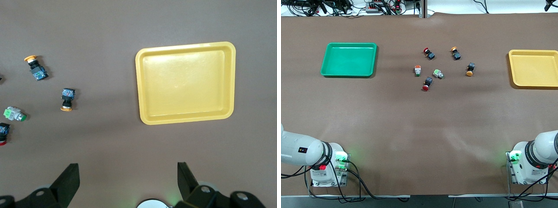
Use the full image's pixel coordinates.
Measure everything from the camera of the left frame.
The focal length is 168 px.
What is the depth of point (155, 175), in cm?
67.5
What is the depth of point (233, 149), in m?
0.651
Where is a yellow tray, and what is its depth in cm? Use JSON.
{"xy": [186, 82], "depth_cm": 59.4}
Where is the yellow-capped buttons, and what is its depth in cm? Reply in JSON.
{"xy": [36, 68], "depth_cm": 55.5}
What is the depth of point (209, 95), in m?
0.605
